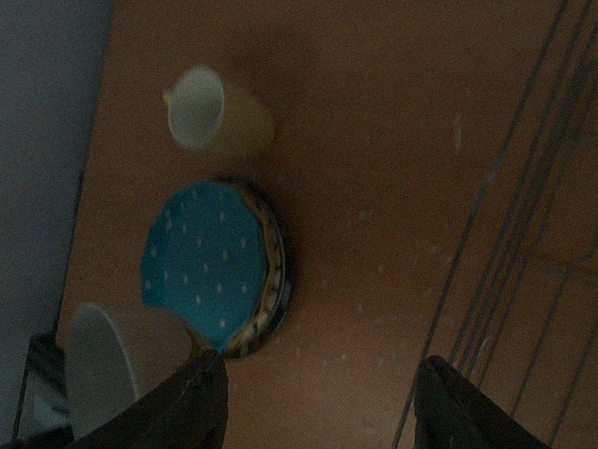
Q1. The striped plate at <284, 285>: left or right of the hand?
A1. left

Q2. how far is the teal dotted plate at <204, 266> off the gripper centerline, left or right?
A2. 13.7 cm left

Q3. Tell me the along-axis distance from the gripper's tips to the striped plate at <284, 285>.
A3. 27.8 cm

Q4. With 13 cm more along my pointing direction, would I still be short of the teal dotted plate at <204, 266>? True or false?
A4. true

